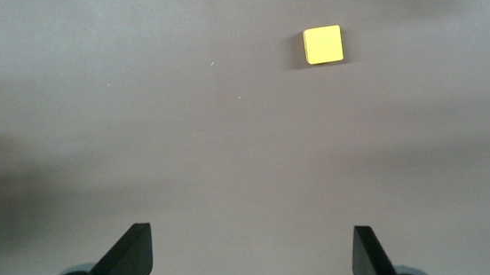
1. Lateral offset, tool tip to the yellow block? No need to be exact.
0.08 meters to the right
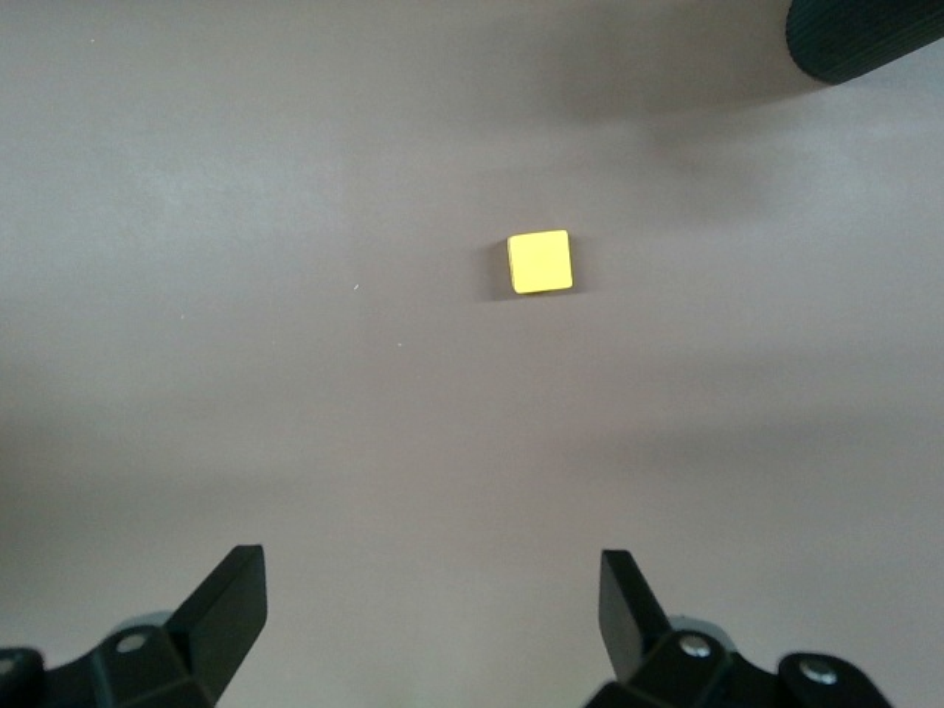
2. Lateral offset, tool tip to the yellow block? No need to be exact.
0.07 meters to the right
